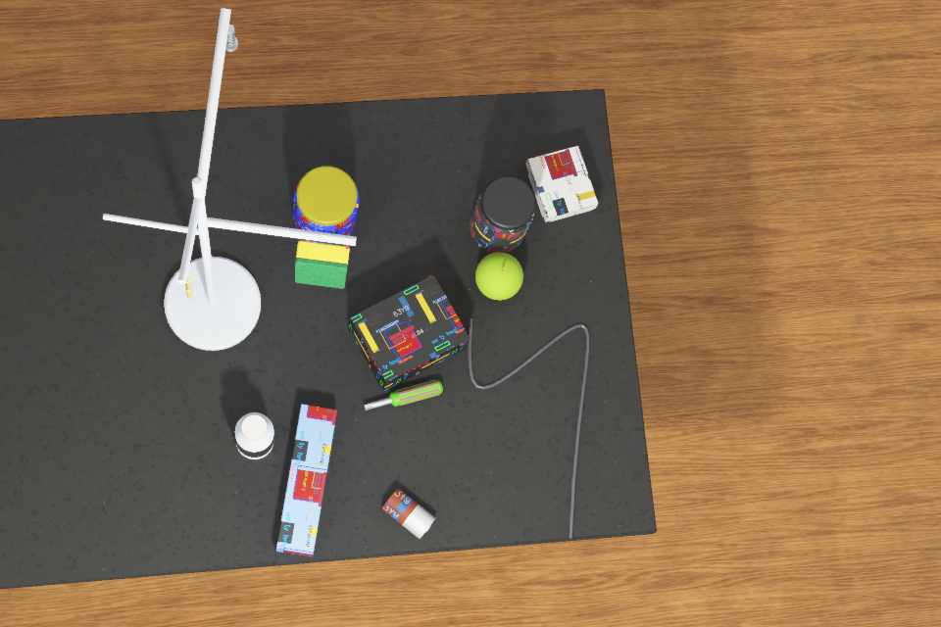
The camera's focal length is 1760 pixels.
Input: From the camera, how far is the sponge @ [321, 264]? No need to be exact. Reply in plain English.
Output: The estimated depth of the sponge @ [321, 264] from the camera is 6 ft.
Input: In this picture, how far from the camera is the jar @ [503, 215]? No need to be exact. Reply in plain English.
Output: Judging by eye, the jar @ [503, 215] is 7 ft from the camera.
Input: How far into the scene is the screwdriver @ [409, 395], counting from the camera? No need to be exact. Reply in plain English.
Output: The screwdriver @ [409, 395] appears at a camera distance of 7 ft.
